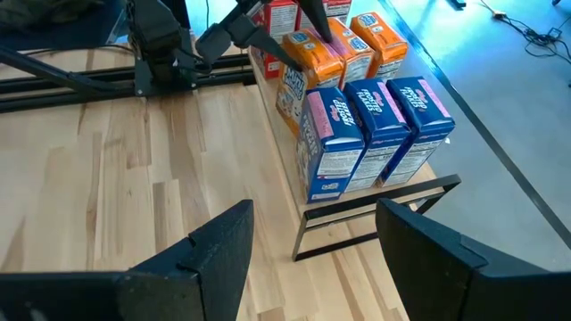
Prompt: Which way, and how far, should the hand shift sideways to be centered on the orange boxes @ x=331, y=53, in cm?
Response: right by 3.3 centimeters

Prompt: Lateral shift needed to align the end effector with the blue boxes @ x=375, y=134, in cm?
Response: right by 6.6 centimeters

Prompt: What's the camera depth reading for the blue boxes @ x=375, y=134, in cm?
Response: 26.6 centimeters

